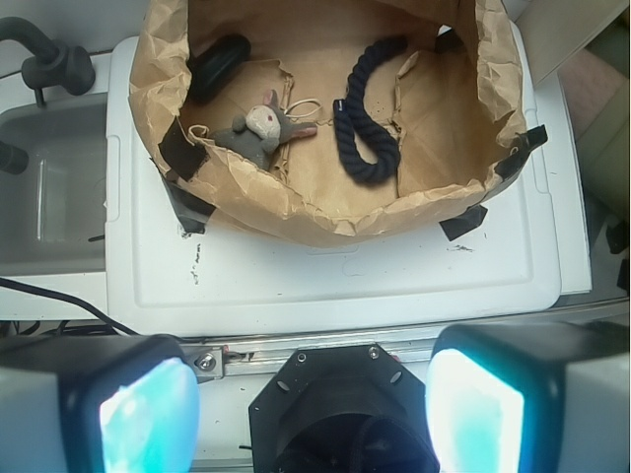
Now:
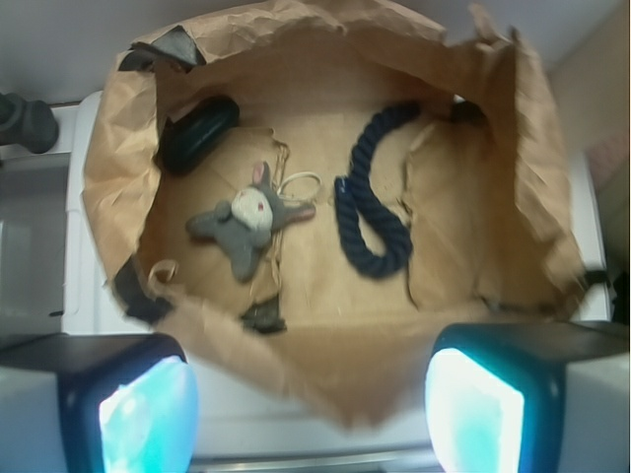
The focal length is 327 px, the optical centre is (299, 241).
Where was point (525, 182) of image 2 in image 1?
[483, 77]
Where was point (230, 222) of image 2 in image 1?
[245, 133]
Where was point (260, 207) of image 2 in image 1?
[270, 118]
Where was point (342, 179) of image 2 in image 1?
[339, 100]
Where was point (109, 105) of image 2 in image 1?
[152, 22]
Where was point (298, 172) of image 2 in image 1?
[302, 100]
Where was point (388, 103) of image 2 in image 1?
[380, 38]
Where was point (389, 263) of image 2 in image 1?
[380, 168]
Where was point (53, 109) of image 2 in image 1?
[90, 57]
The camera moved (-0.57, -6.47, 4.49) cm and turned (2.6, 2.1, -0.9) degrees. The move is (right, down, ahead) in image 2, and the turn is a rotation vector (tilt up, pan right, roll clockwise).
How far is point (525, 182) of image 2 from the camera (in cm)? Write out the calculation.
In image 1: (483, 77)
Lens distortion: too large to triangulate
Depth ~ 16.4 cm
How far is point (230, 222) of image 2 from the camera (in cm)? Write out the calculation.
In image 1: (245, 133)
Lens distortion: small
Corrected for the turn = (245, 133) rotated by (-2.6, -2.1, 0.9) degrees = (235, 148)
Shift in y = 148 - 222 = -74 px
Pixels from centre = 148 - 241 = -93 px
Depth = (focal length * move down - pixels from centre * move ahead) / shift = (327 * (-6.47) - (-93) * 4.49) / (-74) = (-2115.69 - (-417.57)) / (-74) = -1698.12 / (-74) = 22.9 cm
